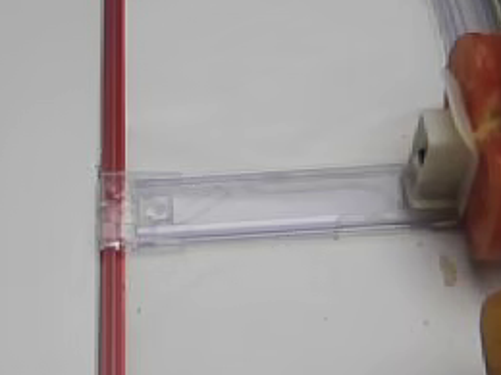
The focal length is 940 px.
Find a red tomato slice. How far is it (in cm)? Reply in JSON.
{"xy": [494, 202], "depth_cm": 34.8}
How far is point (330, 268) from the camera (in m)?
0.390
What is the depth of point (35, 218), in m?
0.409
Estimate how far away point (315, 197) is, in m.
0.411
